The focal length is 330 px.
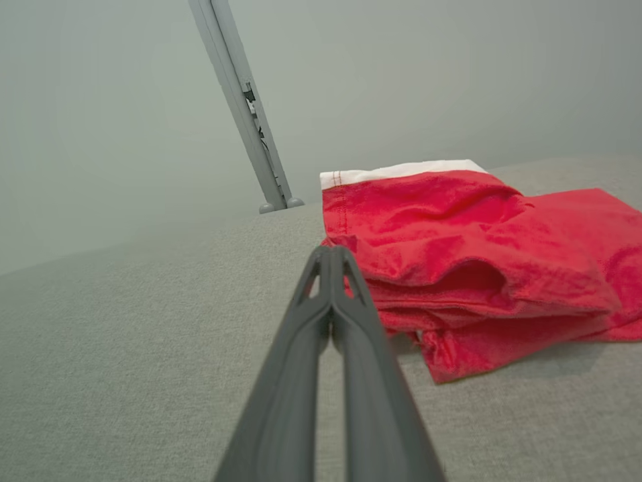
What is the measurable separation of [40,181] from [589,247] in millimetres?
1062

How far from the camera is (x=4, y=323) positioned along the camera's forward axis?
38.3 cm

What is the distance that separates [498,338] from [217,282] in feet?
0.82

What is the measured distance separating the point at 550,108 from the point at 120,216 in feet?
3.30

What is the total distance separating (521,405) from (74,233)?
3.471ft

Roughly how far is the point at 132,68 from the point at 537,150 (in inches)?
32.86

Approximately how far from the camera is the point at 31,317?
1.228 feet

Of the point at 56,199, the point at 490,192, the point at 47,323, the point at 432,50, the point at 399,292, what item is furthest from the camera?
the point at 56,199

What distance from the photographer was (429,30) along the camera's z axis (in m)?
0.56

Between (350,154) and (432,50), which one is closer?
(432,50)

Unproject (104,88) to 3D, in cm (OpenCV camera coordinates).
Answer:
(-44.0, -31.0, 66.9)

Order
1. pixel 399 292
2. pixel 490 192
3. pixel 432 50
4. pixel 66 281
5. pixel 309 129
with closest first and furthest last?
pixel 399 292, pixel 490 192, pixel 66 281, pixel 432 50, pixel 309 129

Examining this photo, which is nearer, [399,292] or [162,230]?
[399,292]

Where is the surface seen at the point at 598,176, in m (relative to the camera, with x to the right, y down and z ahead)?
(0.300, -0.070, 0.336)

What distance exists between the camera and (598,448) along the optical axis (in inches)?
5.66

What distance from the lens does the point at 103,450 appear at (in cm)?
21.0

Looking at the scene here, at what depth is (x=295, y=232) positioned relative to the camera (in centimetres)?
38.0

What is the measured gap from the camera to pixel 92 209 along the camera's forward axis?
0.84 metres

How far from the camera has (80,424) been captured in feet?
0.75

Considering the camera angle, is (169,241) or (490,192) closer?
(490,192)

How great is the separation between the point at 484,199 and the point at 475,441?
158mm

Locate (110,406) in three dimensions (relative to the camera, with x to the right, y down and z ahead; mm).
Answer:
(-150, 118, 235)

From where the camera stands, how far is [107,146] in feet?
2.42
